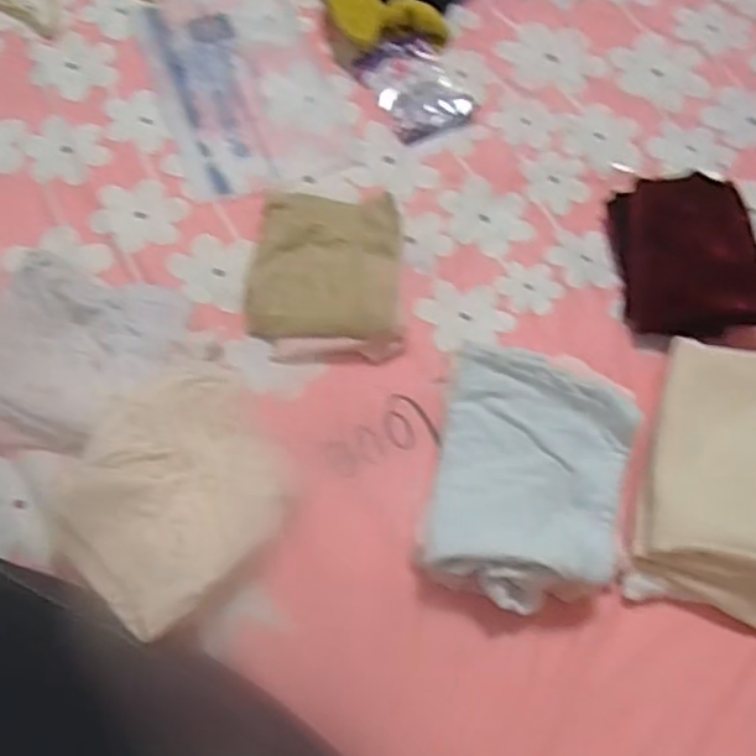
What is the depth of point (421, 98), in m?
0.705
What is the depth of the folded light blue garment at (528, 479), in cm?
53.2
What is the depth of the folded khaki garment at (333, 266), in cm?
60.5
